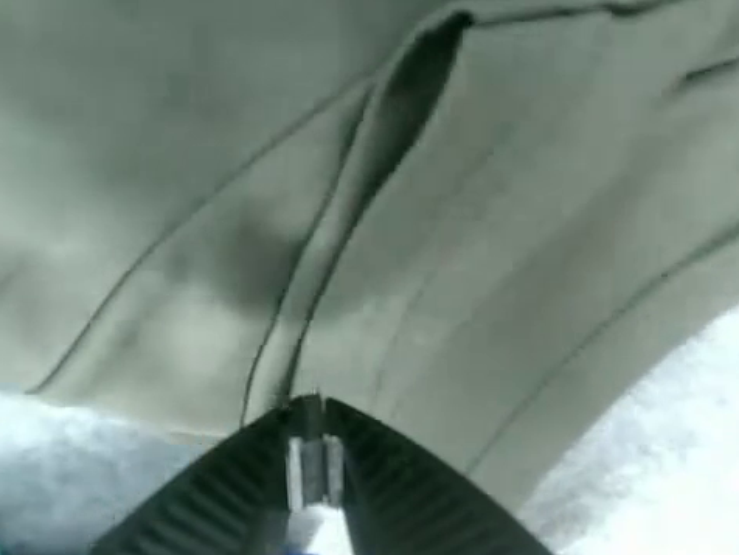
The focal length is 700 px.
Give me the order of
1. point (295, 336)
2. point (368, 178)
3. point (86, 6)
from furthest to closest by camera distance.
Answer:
point (295, 336), point (368, 178), point (86, 6)

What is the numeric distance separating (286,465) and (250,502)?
15mm

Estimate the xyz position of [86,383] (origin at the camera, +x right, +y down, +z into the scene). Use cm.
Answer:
(-6.0, 2.2, 14.8)

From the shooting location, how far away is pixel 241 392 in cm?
15.6

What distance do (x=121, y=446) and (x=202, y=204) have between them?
2.74 inches

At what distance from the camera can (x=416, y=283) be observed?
144 mm

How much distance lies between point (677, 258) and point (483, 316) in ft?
0.138

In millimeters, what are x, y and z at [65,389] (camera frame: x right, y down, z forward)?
(-65, 24, 148)

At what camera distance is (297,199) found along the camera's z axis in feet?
0.419

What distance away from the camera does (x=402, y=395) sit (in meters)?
0.164

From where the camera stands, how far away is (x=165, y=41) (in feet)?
0.353

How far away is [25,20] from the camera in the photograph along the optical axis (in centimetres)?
10.3

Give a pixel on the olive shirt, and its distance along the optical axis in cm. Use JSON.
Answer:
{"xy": [333, 154], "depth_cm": 12.3}

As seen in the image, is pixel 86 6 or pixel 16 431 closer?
pixel 86 6

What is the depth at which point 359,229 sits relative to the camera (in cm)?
13.3

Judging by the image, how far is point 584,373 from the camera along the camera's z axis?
0.168m

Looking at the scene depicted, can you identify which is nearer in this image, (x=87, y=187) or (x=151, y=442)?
(x=87, y=187)

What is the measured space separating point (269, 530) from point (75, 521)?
99 mm
